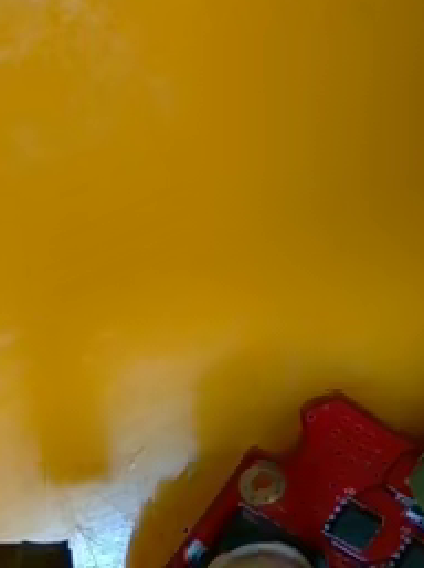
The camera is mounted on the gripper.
What depth does the camera see point [102, 80] at? A rough figure will do. -> As far as I can tell, point [102, 80] is 4 in from the camera.
Where along the depth axis is point [365, 173], counting from the camera? A rough figure will do. -> The camera is separated from point [365, 173] by 4 in.
I'd like the distance from the camera to point [1, 376]. A rough figure will do. -> Point [1, 376] sits 4 in from the camera.
What is the distance between the camera and point [343, 434]? A rough figure will do. -> The z-distance from the camera to point [343, 434] is 4 in.
